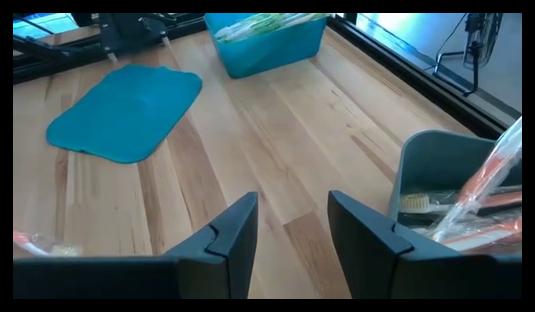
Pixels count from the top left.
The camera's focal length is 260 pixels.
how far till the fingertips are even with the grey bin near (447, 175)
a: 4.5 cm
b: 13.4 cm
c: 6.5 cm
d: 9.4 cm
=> b
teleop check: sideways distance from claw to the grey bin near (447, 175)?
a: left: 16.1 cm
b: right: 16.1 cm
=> b
